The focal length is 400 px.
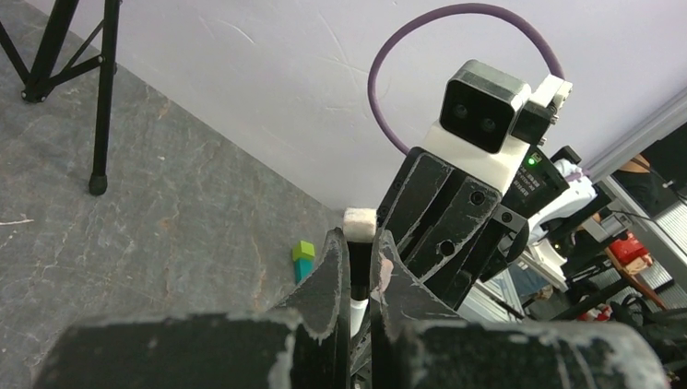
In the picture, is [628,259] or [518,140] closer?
[518,140]

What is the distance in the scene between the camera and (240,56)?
2.294ft

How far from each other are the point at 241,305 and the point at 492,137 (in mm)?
405

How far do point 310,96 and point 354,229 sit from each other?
62.3cm

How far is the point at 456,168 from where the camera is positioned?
229mm

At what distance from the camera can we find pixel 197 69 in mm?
718

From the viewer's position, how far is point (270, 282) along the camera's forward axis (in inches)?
22.63

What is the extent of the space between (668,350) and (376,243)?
4.136 metres

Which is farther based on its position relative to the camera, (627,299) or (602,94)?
(627,299)

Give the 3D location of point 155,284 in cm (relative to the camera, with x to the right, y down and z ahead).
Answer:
(-21.3, 10.2, 46.6)

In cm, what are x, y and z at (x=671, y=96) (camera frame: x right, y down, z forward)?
(57.8, -17.3, 65.8)

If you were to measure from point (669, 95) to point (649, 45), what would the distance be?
104mm

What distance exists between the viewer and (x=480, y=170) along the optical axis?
23.3 cm

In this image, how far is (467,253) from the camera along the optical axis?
22.0 cm

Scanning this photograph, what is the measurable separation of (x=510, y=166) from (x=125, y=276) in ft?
1.364

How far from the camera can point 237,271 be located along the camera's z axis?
1.811 ft

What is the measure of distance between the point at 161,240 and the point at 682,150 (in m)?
0.989

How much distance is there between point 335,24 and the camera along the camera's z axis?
0.657 metres

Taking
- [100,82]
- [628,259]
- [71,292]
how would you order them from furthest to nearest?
[628,259] > [100,82] > [71,292]

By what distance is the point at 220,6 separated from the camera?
0.662m

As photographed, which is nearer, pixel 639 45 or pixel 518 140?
pixel 518 140

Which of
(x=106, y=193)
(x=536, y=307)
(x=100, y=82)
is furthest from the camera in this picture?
(x=536, y=307)

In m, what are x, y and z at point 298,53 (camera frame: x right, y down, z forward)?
(-0.077, -0.242, 0.688)
